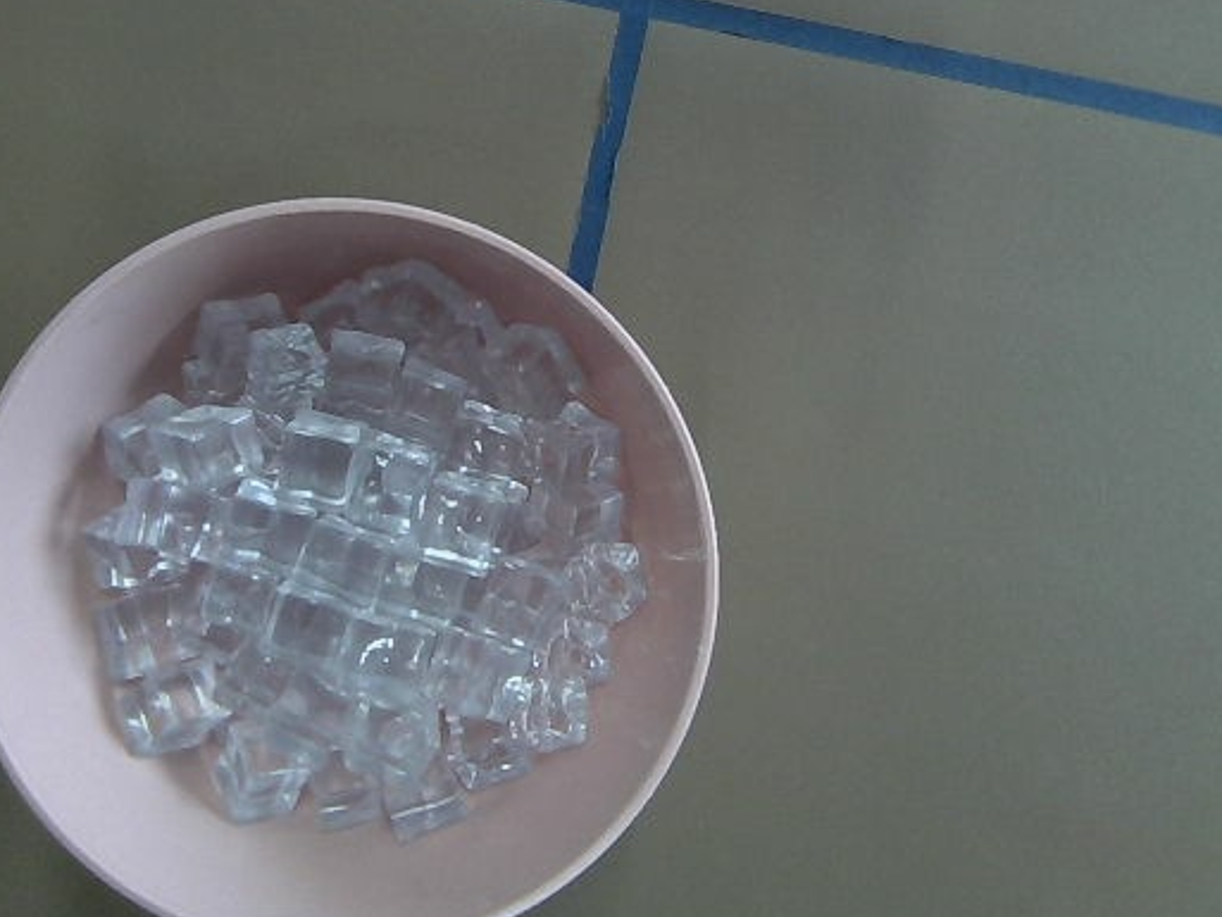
Q: If the image were rotated 180 degrees, which side would the ice near (170,710) be on, left or right?
[a] right
[b] left
A: [a] right
Q: For the pink bowl near (139,822) to come early in a sideways sweep across the picture, which side should the sweep start on, left or right?
[a] left
[b] right
A: [a] left
